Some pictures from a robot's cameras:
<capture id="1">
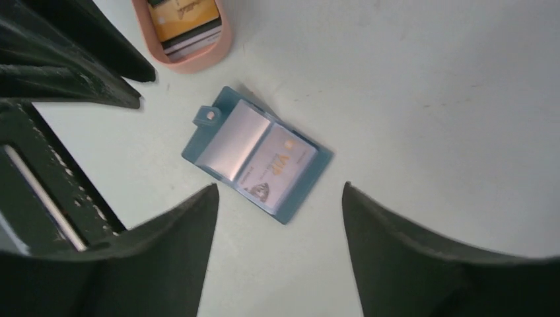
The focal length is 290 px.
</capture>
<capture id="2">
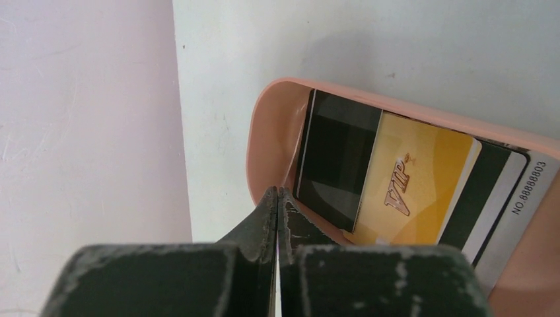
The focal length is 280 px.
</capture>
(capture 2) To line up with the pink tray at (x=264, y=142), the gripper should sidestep left.
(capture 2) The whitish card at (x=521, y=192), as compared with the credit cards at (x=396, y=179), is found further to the right in the image.
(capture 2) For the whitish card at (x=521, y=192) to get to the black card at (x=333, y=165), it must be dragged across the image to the left.
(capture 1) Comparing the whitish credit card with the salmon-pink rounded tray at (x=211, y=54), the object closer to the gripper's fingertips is the whitish credit card.
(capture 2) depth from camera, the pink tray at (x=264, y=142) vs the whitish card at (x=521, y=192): farther
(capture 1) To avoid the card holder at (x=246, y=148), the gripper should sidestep right.
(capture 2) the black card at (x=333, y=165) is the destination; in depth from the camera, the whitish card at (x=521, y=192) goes farther
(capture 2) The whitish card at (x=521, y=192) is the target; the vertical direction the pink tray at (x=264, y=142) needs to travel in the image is down.
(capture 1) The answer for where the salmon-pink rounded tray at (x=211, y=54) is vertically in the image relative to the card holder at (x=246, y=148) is up.
